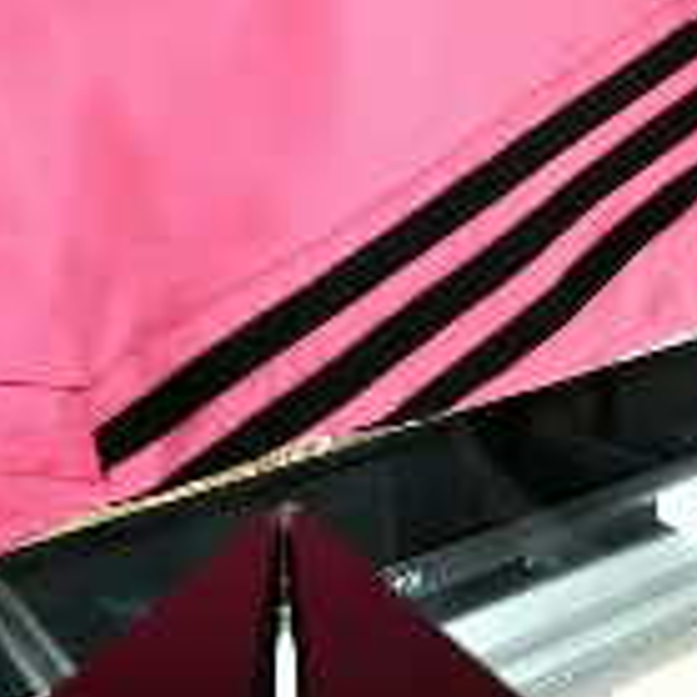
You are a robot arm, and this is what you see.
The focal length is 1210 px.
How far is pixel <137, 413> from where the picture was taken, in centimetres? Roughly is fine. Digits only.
30

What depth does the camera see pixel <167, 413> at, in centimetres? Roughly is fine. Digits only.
30

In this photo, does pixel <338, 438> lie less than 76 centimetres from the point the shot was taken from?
Yes.

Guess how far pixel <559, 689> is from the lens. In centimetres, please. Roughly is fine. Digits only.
39

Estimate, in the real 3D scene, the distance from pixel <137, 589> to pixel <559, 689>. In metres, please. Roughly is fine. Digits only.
0.16

